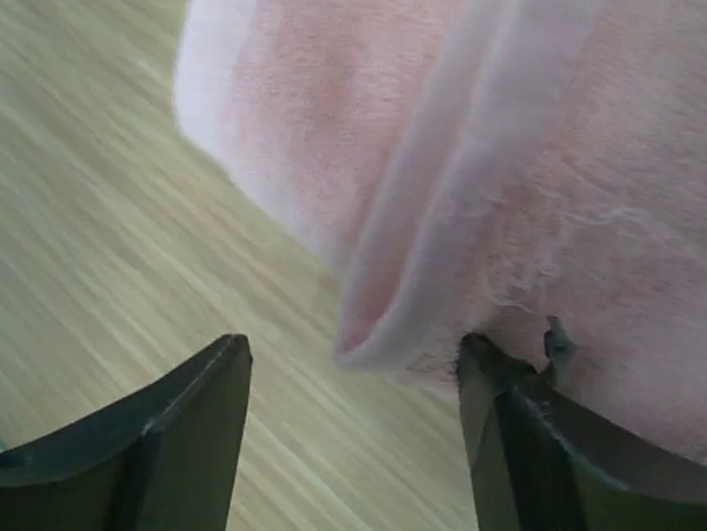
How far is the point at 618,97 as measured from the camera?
0.395ft

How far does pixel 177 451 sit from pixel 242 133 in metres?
0.098

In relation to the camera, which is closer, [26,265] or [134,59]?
[134,59]

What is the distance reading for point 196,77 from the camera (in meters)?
0.178

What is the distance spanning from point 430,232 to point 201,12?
88 millimetres

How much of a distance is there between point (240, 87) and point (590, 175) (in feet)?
0.302

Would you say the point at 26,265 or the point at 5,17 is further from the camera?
the point at 26,265

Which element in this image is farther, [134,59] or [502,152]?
[134,59]

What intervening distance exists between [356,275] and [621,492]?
0.329ft

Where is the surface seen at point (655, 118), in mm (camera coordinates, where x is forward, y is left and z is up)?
(117, -56, 27)

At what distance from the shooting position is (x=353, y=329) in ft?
0.523

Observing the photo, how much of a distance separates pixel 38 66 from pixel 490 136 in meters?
0.181

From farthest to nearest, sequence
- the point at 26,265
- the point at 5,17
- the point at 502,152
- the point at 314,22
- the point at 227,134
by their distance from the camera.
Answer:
the point at 26,265 > the point at 5,17 > the point at 227,134 > the point at 314,22 > the point at 502,152

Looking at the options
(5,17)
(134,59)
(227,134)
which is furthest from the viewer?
(5,17)

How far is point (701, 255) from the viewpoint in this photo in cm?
11.8

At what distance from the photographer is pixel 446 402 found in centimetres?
16.0

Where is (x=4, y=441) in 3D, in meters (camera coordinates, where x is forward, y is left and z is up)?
(0.316, 0.173, -0.088)

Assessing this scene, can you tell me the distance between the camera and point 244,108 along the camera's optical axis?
169 millimetres

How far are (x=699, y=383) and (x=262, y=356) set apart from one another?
0.395 feet

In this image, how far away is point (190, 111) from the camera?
0.183 metres

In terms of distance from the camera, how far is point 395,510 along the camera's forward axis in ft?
0.578

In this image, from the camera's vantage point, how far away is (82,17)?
21.3cm

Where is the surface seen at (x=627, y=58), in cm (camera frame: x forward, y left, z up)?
(11.9, -5.1, 3.9)
